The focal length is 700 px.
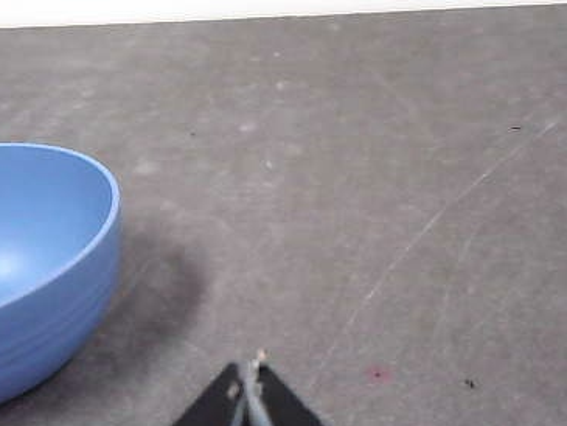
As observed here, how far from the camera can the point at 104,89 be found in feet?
1.979

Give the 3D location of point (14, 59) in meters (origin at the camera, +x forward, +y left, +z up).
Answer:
(0.685, 0.264, 0.150)

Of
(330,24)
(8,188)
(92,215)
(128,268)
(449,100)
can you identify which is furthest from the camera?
(330,24)

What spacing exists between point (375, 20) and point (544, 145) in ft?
1.014

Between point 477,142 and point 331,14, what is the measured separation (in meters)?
0.329

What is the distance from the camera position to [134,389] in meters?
0.295

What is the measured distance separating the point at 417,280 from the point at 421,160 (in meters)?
0.129

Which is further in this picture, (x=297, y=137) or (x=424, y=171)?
(x=297, y=137)

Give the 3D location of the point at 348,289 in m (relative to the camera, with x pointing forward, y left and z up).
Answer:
(0.347, -0.032, -0.038)

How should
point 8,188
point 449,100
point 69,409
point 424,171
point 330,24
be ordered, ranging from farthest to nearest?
point 330,24 > point 449,100 > point 424,171 > point 8,188 > point 69,409

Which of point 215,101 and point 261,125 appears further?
point 215,101

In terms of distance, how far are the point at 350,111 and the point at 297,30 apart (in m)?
0.214

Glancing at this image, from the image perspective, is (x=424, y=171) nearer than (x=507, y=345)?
No

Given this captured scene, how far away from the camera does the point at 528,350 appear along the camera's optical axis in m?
0.303

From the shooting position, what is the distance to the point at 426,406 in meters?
0.280

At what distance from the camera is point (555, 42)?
633 mm

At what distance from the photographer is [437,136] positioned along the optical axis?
1.603 ft

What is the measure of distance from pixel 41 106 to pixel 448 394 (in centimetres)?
43.1

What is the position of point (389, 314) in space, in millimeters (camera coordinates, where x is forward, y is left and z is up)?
(329, -49, -48)

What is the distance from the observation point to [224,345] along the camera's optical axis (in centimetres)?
31.6

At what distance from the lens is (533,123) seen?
494 millimetres

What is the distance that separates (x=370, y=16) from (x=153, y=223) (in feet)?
1.391

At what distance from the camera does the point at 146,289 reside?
356mm
